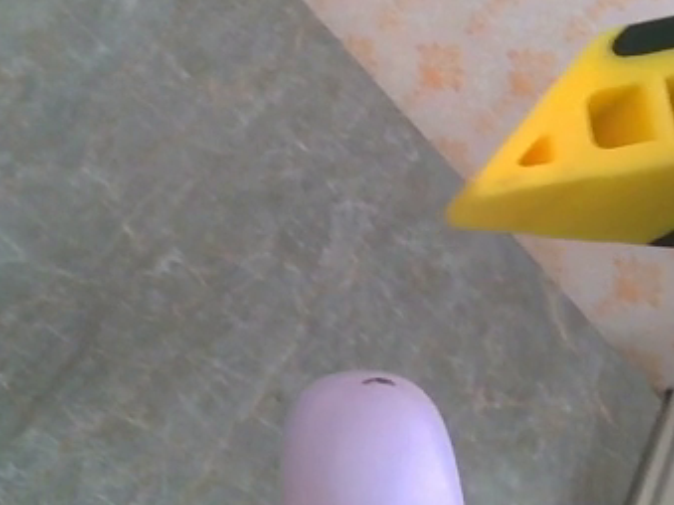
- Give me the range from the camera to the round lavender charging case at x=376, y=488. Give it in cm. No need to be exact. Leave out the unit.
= 8
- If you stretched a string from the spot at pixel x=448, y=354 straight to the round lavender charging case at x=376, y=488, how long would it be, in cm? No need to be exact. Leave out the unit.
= 50
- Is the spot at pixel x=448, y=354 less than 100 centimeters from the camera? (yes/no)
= yes
